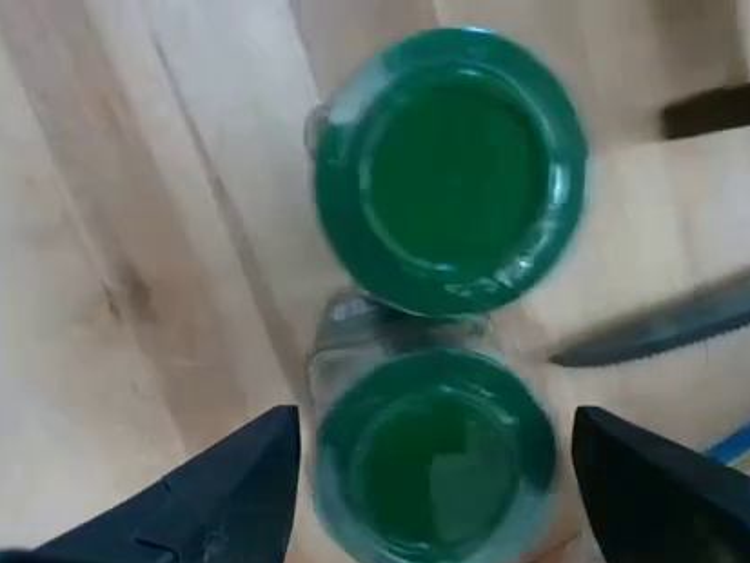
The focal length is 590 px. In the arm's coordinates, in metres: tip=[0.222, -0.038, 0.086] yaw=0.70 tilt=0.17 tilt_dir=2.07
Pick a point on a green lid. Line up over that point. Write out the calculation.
Green lid: at (453, 151)
Where the gripper would land: (441, 429)
Error right in the image ≈ -0.001 m
Error up in the image ≈ 0.049 m
Image right, in the arm's axes = (cos(yaw), sin(yaw)) = (cos(0.70), sin(0.70)) = (0.765, 0.644)
Image up, in the arm's axes = (-sin(yaw), cos(yaw)) = (-0.644, 0.765)
Move = error right × image right + error up × image up = -0.001 × (0.765, 0.644) + 0.049 × (-0.644, 0.765) = (-0.032, 0.037) m
Target = tip + move = (0.222, -0.038) + (-0.032, 0.037) = (0.190, -0.001) m
Length of the move = √((-0.032)² + 0.037²) = 0.049 m
Lined up before the move (within 0.02 m)? 0.049 ≥ 0.02, so no
